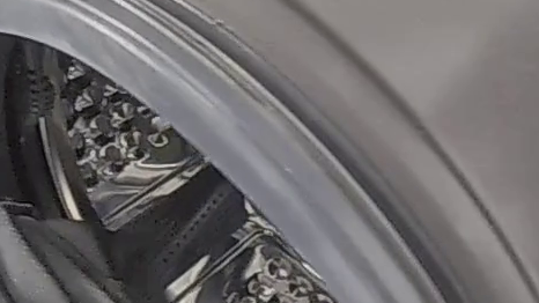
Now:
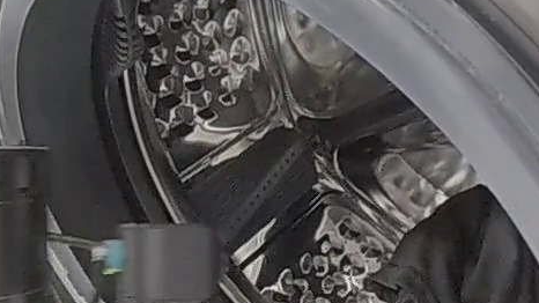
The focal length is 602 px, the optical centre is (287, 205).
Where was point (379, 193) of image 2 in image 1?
hidden
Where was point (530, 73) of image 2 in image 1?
[352, 175]
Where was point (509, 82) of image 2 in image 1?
[332, 183]
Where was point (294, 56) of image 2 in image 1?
hidden
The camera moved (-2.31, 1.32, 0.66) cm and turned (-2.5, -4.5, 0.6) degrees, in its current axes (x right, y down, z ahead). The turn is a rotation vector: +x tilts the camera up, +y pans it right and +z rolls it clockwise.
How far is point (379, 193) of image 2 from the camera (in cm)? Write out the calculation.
Same point in image 1: hidden, so can't triangulate
Depth by eye ≈ 58.0 cm
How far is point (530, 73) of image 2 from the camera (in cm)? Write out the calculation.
Same point in image 1: (352, 175)
Lens distortion: too large to triangulate
Depth by eye ≈ 10.3 cm
